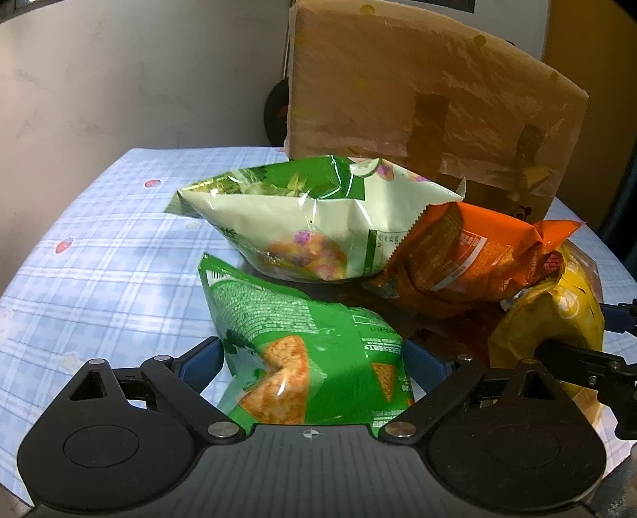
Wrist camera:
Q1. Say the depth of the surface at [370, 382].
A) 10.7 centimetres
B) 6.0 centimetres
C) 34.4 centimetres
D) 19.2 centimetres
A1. A) 10.7 centimetres

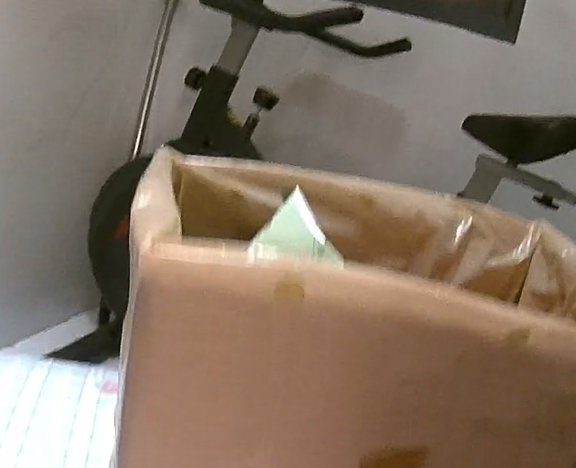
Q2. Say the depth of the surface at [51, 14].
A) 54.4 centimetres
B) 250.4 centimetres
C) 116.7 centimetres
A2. C) 116.7 centimetres

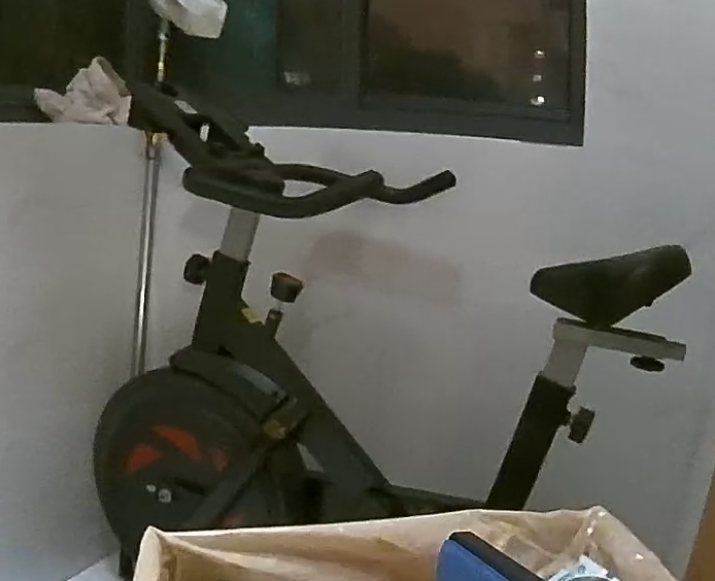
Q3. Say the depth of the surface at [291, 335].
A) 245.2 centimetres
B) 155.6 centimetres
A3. B) 155.6 centimetres

